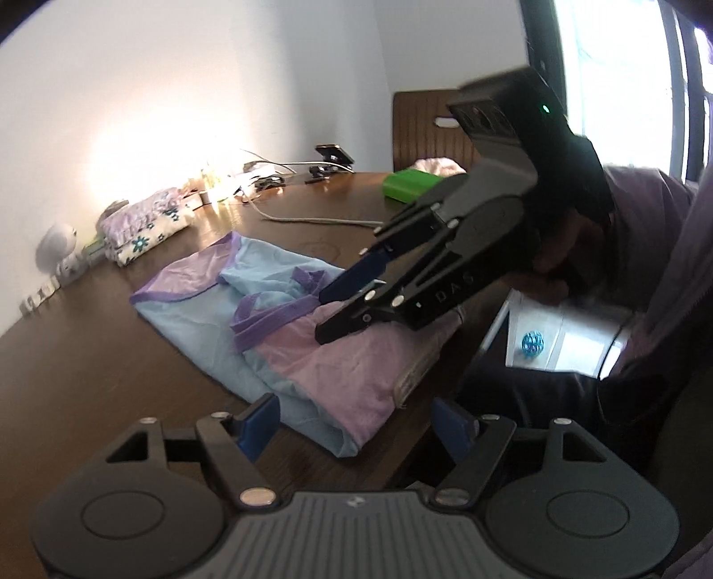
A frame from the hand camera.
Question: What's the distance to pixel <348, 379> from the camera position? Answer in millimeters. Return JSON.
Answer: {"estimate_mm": 179}

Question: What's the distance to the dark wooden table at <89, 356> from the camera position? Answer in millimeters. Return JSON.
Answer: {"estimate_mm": 267}

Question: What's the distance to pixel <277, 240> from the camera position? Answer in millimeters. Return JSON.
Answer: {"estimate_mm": 401}

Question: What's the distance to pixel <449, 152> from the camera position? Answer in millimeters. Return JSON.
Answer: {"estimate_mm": 884}

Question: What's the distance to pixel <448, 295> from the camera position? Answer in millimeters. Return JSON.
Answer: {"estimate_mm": 151}

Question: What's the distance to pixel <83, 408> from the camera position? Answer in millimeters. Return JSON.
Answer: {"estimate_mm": 207}

